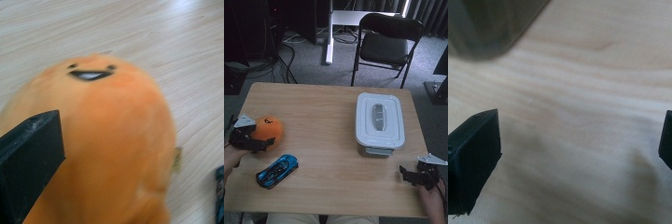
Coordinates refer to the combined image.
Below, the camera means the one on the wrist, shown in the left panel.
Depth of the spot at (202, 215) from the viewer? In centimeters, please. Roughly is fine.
17 cm
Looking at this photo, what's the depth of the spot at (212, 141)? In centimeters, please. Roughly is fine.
20 cm
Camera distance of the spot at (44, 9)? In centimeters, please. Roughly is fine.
35 cm
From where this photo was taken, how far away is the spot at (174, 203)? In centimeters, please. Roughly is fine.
18 cm
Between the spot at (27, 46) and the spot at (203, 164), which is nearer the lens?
the spot at (203, 164)
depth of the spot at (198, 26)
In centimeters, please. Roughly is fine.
31 cm
